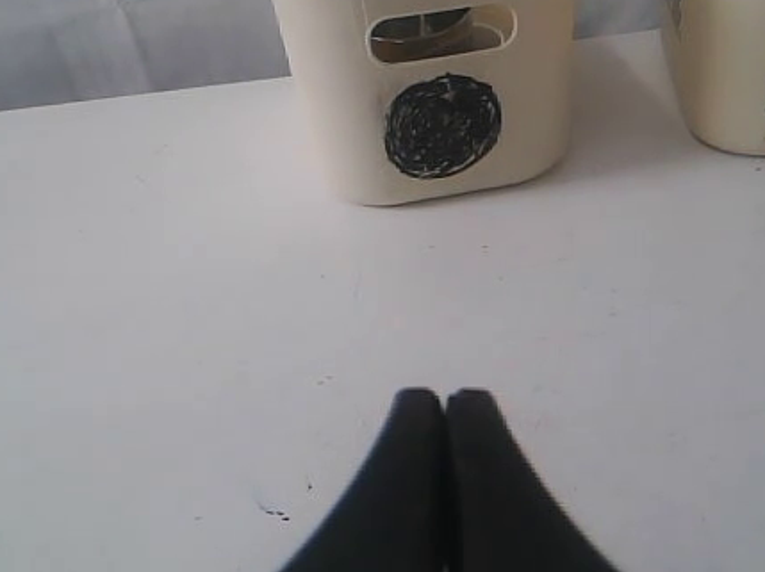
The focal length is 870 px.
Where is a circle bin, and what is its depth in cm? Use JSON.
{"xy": [412, 123], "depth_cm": 48.6}
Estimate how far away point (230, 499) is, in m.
0.344
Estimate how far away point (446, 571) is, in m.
0.096
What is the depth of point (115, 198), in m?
0.569
